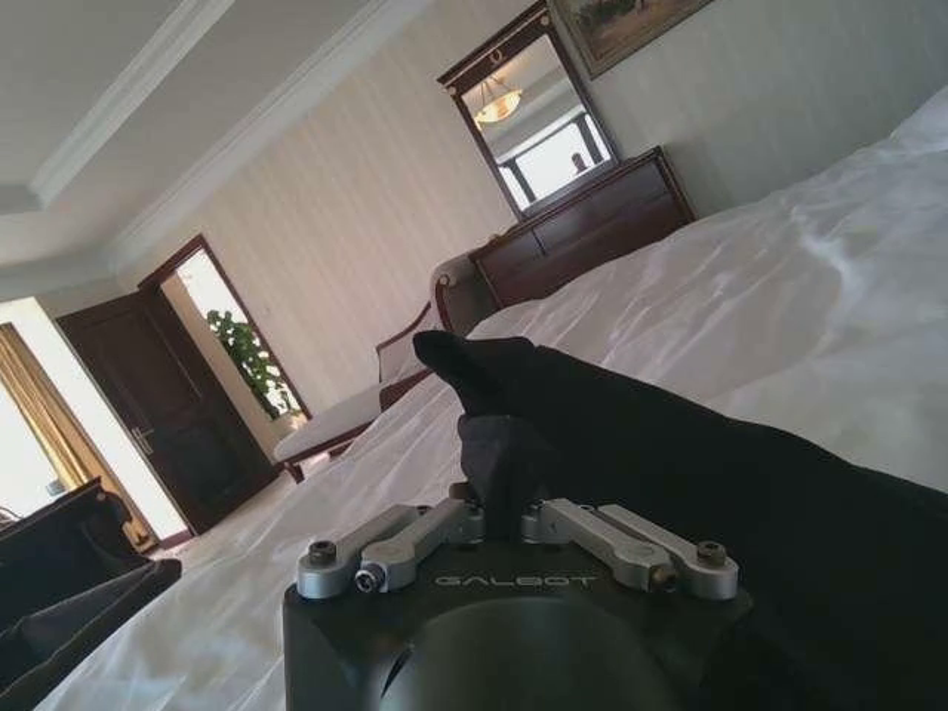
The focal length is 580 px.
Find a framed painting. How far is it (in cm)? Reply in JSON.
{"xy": [611, 30], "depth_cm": 302.5}
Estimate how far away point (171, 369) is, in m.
4.522
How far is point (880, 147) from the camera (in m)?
1.212
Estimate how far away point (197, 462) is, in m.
4.378
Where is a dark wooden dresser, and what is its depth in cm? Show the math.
Position in the image: (633, 206)
Edges: (484, 279), (678, 182)
Size in pixels = √((678 - 484)² + (279 - 182)²) = 217 px
Actual size ≈ 110.4 cm
Depth = focal length × actual size / size in pixels = 580 × 110.4 / 217 = 295.1 cm
